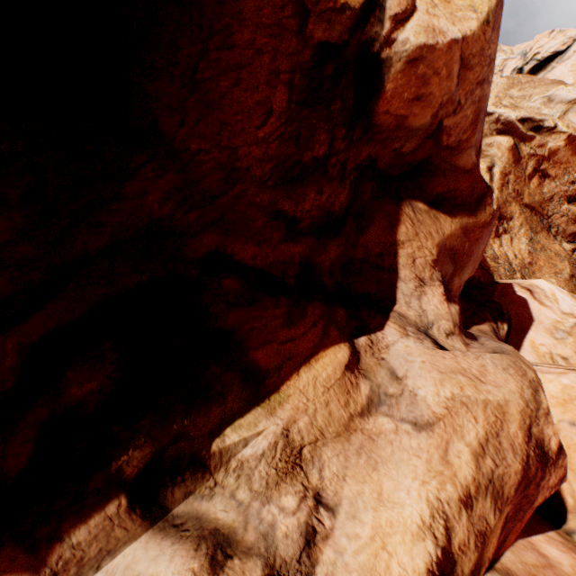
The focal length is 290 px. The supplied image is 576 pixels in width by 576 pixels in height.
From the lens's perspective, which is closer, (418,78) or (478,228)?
(418,78)

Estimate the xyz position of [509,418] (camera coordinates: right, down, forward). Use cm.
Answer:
(265, 156, 344)

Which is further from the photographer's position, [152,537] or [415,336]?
[415,336]

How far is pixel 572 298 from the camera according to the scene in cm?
1152

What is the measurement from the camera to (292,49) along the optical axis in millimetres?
3510

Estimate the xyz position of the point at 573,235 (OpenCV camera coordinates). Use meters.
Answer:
(16.05, -2.96, 16.17)

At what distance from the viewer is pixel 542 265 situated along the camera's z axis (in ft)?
50.1

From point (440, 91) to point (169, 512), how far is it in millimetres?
6343

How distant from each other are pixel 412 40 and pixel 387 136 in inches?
46.7

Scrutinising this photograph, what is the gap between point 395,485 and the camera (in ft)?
9.71

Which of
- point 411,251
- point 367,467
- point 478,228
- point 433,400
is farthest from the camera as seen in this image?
point 478,228

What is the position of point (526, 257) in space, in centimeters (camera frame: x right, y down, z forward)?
(1241, -157, 1502)

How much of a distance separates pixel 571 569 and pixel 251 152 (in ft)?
21.3

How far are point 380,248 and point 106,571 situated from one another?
4830 mm

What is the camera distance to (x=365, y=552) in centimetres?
257

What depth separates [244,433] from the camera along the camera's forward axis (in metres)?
2.82

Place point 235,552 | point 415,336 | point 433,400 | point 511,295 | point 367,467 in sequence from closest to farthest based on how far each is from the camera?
point 235,552 → point 367,467 → point 433,400 → point 415,336 → point 511,295

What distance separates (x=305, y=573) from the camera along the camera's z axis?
2414 millimetres

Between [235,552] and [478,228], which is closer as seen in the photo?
[235,552]

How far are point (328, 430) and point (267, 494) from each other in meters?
0.85

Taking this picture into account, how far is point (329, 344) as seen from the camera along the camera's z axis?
353 cm

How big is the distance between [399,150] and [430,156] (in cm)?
80

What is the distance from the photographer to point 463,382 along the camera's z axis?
3.48 metres
